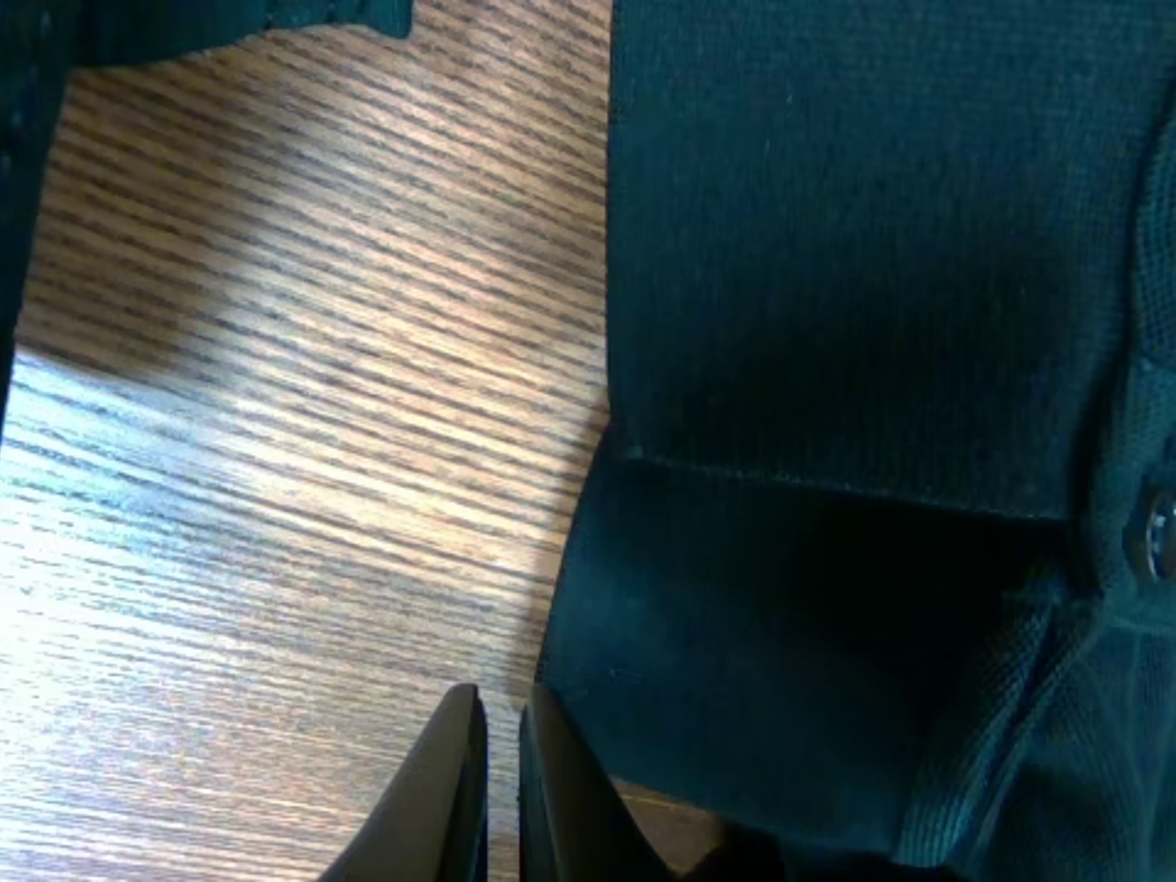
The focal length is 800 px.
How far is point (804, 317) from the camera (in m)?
0.099
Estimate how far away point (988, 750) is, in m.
0.099
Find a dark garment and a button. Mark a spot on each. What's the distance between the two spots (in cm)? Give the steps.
Dark garment: at (897, 648), depth: about 10.6 cm
Button: at (1155, 537), depth: about 9.2 cm
Offset across the image: about 2.9 cm
Depth offset = 10.6 - 9.2 = 1.4 cm
Distance = sqrt(offset across the image^2 + depth offset^2) = sqrt(2.9^2 + 1.4^2) = 3.2 cm
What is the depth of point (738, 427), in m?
0.106
